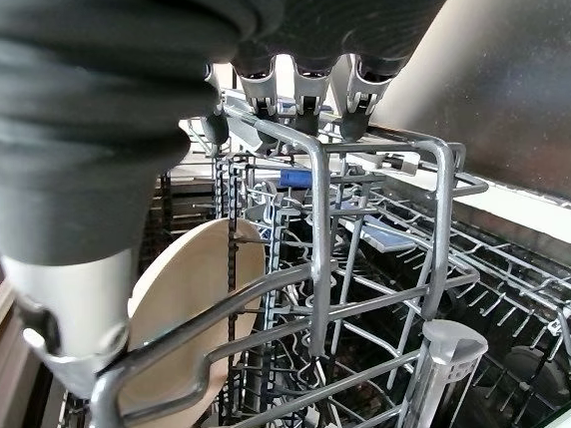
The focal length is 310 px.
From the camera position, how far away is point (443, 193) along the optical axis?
96mm

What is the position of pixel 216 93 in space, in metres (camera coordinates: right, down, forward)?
(-0.013, -0.023, 0.060)

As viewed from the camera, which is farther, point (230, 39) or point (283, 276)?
point (283, 276)

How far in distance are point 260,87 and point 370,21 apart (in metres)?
0.07

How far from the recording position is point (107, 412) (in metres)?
0.08

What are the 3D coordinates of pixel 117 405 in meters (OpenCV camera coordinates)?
(-0.044, 0.051, 0.078)

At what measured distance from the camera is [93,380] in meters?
0.07

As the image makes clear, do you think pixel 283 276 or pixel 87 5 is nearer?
pixel 87 5

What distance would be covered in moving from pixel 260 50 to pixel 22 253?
0.08 metres

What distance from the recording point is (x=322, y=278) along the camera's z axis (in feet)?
0.35

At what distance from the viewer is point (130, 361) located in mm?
77

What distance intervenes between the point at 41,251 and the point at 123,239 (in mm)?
13

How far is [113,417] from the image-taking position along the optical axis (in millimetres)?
78

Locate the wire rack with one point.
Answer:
(382,226)

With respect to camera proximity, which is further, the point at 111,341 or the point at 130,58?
the point at 111,341

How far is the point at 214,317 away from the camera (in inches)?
3.89

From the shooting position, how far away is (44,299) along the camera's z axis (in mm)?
58

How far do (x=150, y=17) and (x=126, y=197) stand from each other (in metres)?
0.03
